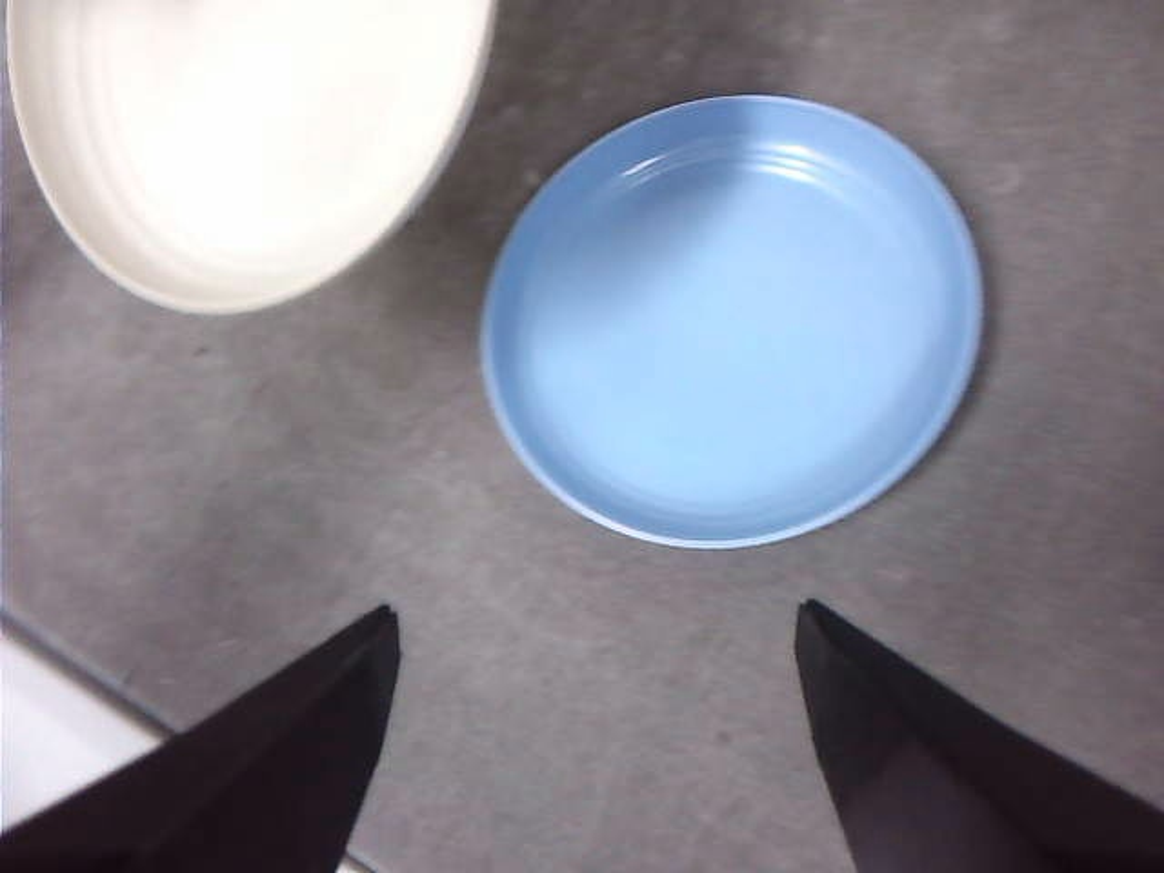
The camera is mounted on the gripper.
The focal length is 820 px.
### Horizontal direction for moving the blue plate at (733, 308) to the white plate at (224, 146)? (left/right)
left

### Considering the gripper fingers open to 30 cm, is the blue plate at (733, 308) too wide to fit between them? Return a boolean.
false

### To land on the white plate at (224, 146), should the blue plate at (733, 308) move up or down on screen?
up

